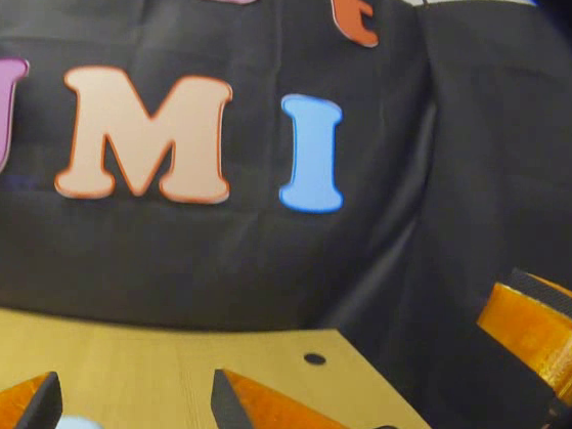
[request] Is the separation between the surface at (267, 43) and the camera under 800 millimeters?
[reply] Yep
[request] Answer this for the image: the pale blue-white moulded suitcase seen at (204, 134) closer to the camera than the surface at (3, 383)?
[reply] Pale blue-white moulded suitcase not visible
